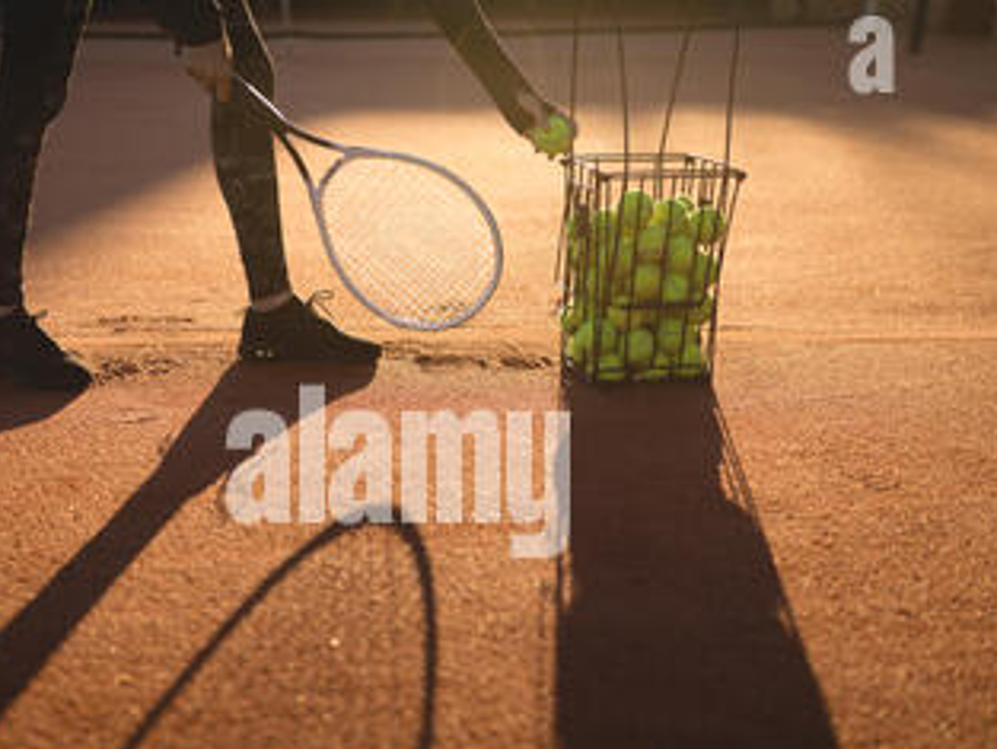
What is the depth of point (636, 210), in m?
2.291
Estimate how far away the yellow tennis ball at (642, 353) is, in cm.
244.7
